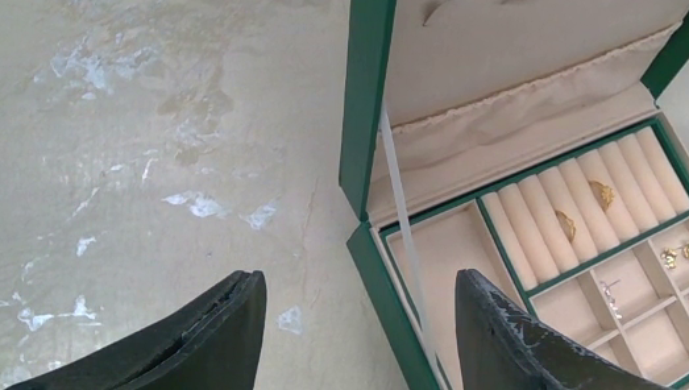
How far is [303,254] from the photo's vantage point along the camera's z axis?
0.37 meters

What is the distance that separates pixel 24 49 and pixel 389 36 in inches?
11.51

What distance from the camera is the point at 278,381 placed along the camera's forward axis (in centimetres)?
34.8

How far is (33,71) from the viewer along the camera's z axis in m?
0.38

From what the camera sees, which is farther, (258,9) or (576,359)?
(258,9)

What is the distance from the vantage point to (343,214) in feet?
1.25

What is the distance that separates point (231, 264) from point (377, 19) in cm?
21.3

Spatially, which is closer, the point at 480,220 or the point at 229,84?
the point at 480,220

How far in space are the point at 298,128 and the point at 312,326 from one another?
0.437 feet

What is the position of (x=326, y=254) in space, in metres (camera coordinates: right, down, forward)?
(-0.011, 0.039, 0.372)

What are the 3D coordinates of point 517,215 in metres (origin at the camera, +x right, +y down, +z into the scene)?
(0.106, 0.012, 0.338)

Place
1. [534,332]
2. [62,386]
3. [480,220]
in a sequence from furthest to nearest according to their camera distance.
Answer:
[480,220]
[534,332]
[62,386]

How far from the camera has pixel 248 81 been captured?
1.306 feet

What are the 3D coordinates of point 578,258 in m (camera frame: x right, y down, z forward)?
(0.144, 0.039, 0.338)

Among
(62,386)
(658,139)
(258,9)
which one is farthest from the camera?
(258,9)

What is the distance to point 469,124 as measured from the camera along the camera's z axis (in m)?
0.31

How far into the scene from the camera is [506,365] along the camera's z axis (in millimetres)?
86

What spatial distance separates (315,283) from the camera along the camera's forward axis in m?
0.37

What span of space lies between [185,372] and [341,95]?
1.082 ft

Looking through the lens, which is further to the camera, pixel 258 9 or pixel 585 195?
pixel 258 9

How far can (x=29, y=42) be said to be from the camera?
384 millimetres

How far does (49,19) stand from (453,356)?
342 mm
